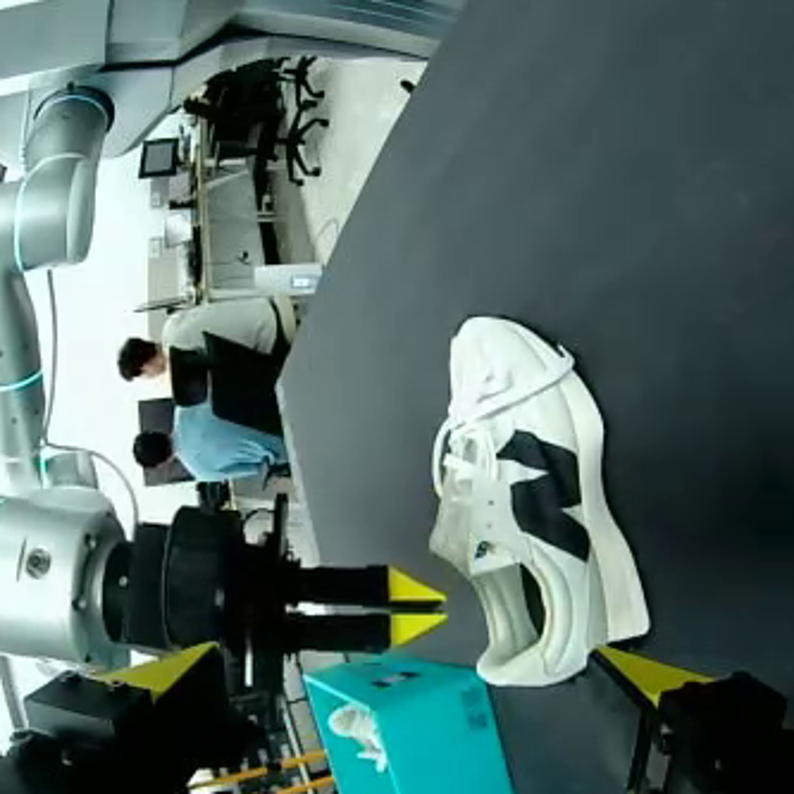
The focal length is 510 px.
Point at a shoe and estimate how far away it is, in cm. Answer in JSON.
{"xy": [530, 530], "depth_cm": 32.0}
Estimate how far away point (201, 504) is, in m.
2.807
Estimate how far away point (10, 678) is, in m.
2.308
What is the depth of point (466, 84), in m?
0.402
